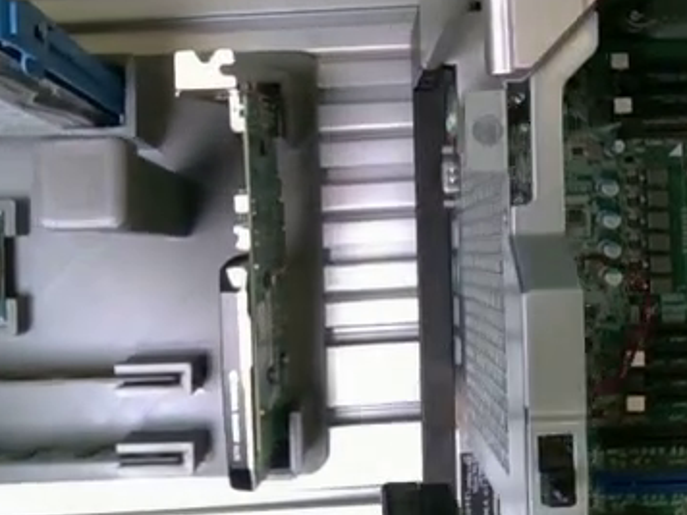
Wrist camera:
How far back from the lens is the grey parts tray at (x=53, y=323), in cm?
37.2 centimeters

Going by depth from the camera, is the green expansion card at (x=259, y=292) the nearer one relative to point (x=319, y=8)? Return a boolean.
true

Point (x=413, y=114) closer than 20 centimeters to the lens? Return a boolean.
false

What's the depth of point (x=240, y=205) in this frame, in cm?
29.4 centimeters

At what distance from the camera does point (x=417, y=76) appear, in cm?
34.4 centimeters

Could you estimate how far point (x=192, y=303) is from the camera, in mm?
371 millimeters

